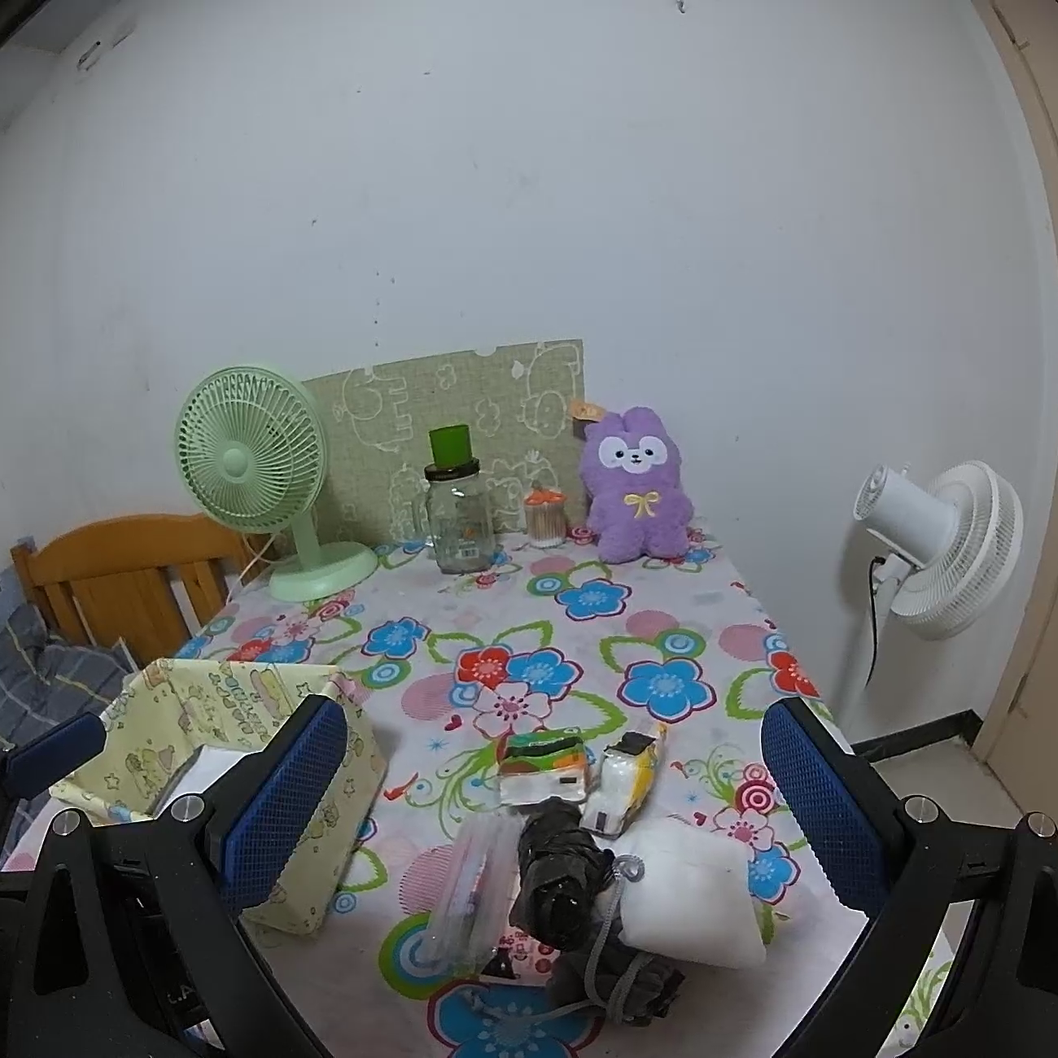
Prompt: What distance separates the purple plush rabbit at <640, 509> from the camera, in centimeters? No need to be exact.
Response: I'd say 61 cm.

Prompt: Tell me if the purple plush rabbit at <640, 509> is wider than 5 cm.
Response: yes

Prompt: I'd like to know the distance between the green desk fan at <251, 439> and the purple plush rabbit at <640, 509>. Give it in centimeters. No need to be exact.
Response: Roughly 48 cm in a straight line.

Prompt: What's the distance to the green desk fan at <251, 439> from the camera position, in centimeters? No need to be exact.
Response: It's 49 cm away.

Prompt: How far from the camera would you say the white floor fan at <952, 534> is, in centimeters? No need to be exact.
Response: Depth: 55 cm.

